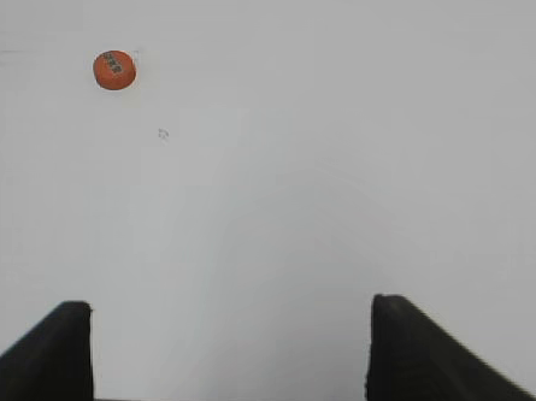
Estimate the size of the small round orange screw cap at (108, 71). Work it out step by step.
True size: about 2.9 cm
Opposite edges: (95, 76), (133, 64)
Size in the image = sqrt((133 - 95)^2 + (76 - 64)^2) = 40 px
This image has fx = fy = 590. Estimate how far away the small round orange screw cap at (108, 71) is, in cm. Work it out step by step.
Depth = focal length * true size / size in the image = 590 * 2.9 / 40 = 42.8 cm
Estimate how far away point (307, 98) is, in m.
0.434
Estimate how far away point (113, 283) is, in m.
0.359
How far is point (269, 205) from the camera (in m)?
0.388
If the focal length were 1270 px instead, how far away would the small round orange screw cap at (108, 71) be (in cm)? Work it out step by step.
Depth = focal length * true size / size in the image = 1270 * 2.9 / 40 = 92.1 cm
